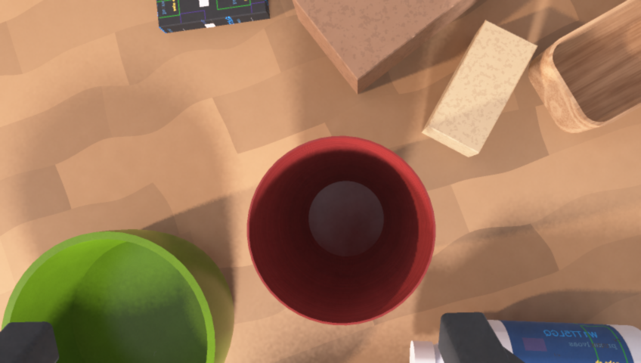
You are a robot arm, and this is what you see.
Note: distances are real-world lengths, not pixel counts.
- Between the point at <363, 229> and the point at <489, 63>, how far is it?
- 144 mm
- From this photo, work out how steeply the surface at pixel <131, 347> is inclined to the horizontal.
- 0°
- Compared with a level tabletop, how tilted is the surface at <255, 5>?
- 0°
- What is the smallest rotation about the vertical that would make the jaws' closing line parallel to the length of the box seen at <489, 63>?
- 60°
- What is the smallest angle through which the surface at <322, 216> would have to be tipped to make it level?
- 0°
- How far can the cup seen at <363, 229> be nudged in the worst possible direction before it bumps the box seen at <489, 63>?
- 47 mm
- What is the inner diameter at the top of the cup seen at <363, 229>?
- 89 mm
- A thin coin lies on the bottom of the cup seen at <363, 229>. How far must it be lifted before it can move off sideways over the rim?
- 124 mm
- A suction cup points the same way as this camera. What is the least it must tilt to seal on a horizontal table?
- 5°
